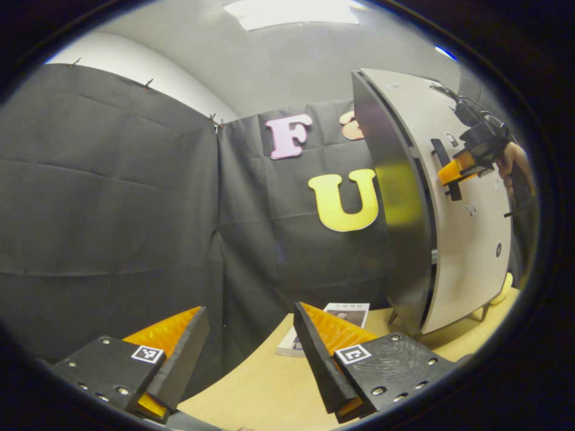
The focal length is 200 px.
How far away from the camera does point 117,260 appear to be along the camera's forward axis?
43.9cm

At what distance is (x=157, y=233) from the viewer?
637 millimetres

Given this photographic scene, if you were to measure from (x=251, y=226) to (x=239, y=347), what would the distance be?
0.906 metres

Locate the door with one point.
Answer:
(467, 197)

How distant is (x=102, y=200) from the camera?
42.4 centimetres

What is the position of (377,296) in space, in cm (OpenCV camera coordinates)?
(47.5, 44.3, 80.6)

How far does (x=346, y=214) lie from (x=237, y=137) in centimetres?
87.0

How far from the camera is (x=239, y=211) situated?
1.017m

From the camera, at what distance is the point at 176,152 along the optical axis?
81.9 centimetres

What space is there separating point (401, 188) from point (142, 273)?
917 mm

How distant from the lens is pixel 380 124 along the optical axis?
1.564 feet

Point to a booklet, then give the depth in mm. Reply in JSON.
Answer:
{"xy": [354, 315], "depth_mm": 543}

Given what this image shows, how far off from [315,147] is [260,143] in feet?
1.105

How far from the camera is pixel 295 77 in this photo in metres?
1.796

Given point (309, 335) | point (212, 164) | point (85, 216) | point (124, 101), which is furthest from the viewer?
point (212, 164)

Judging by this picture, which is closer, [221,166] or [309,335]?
[309,335]

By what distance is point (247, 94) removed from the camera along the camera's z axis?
2059mm

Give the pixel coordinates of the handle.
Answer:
(438, 150)

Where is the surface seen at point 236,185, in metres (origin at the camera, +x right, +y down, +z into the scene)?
(-0.286, -0.199, 1.055)

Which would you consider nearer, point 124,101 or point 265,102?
point 124,101
